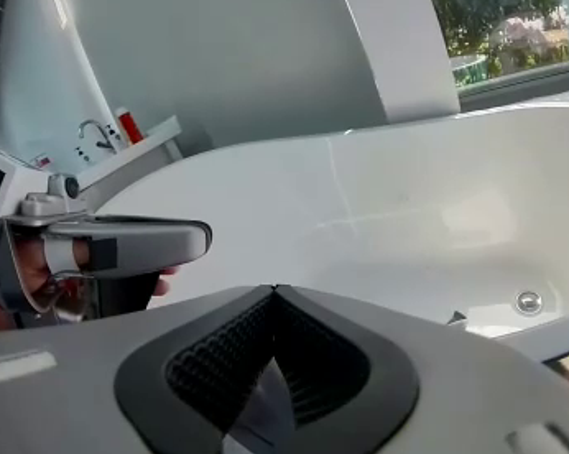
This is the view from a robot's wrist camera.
**Question:** What depth does the camera see pixel [84, 53] at?
**Answer:** 106.0 cm

**Question:** Work out how far pixel [163, 160] is from the camera's viewpoint.
**Answer:** 94.4 cm

**Question:** When you look at this picture and think about how far things are from the camera, which would you say is nearer, pixel [234, 66] or pixel [143, 201]?
**Answer:** pixel [143, 201]

**Question:** What depth does the camera see pixel [359, 282] at?
**Answer:** 79.3 cm

**Question:** What's the depth of pixel [288, 30] in this frame?
**Answer:** 66.2 cm

